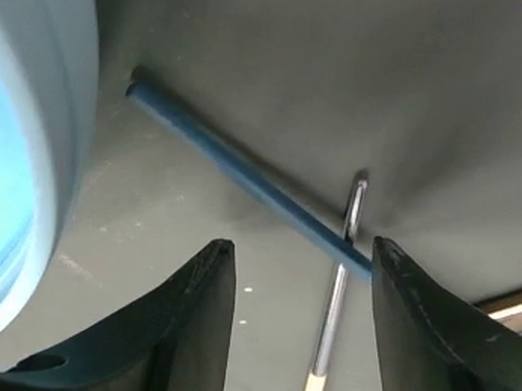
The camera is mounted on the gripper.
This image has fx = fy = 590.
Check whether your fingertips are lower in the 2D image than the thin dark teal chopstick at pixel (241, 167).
yes
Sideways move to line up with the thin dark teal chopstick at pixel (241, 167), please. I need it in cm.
left by 1.3 cm
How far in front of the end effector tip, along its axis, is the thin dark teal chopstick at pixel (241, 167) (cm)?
approximately 0.6 cm
